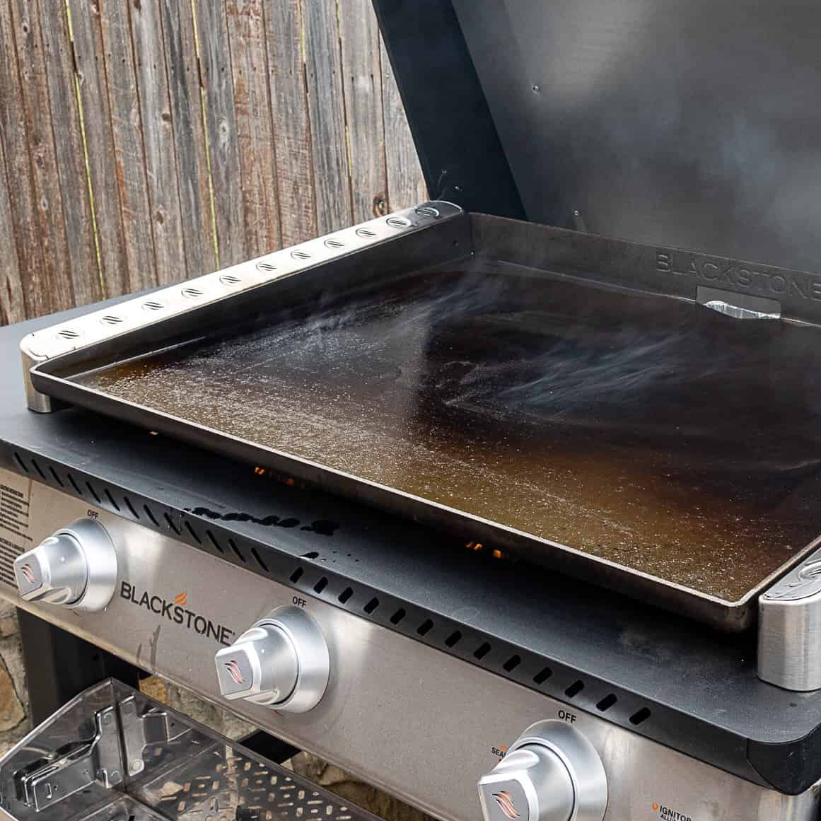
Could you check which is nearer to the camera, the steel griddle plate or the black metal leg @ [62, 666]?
The steel griddle plate is closest.
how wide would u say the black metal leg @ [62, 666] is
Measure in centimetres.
That'd be about 8 centimeters.
